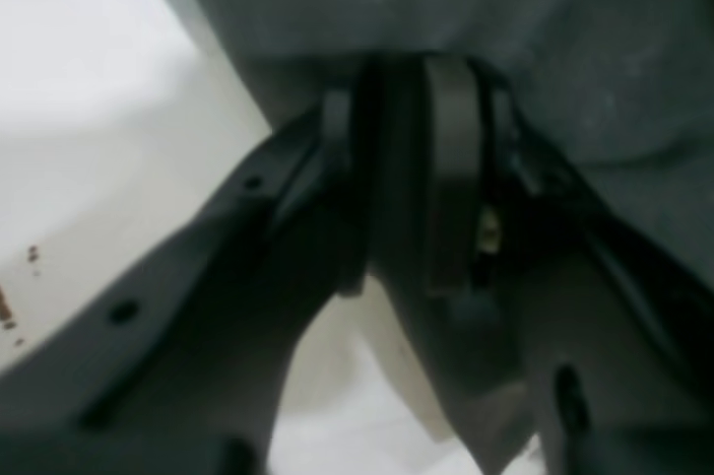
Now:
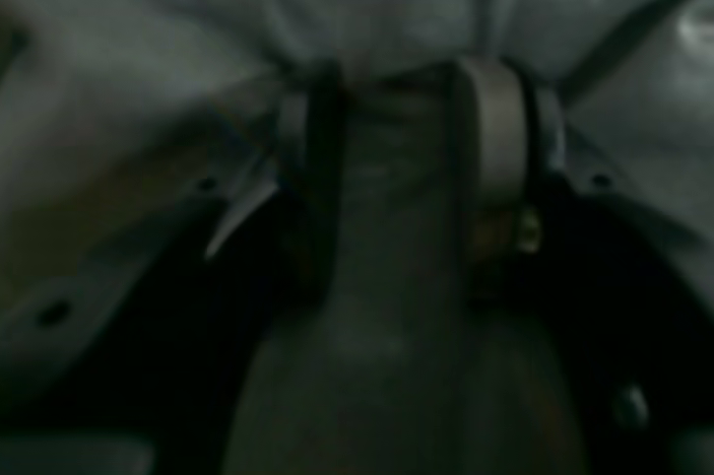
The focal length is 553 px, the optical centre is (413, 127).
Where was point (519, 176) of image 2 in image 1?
moved
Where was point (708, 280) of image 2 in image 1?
on the gripper
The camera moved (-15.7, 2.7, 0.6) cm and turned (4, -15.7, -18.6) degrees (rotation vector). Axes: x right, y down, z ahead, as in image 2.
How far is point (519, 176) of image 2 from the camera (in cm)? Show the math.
Same point in image 1: it moved, so can't triangulate
Estimated depth ≈ 8.9 cm
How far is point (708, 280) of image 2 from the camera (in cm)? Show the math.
Same point in image 1: it moves with the camera, so can't triangulate
Estimated depth ≈ 6.3 cm
